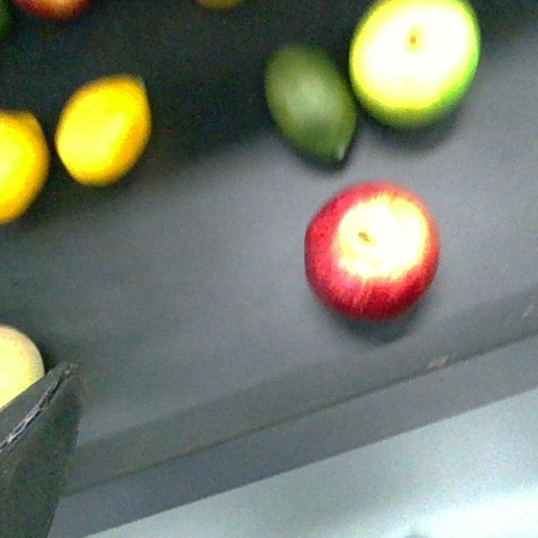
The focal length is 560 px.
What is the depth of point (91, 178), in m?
0.409
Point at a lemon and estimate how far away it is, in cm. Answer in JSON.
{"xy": [102, 129], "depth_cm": 39.4}
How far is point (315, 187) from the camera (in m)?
0.382
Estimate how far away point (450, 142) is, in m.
0.369
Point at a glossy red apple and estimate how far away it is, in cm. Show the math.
Pixel: (371, 250)
Endpoints: (371, 184), (371, 320)
Apparent size = 320 - 184 = 136 px
Physical size: about 8.1 cm
Distance from the camera = focal length * physical size / apparent size = 560 * 8.1 / 136 = 33.4 cm
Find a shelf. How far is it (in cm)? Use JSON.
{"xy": [174, 283], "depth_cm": 39.3}
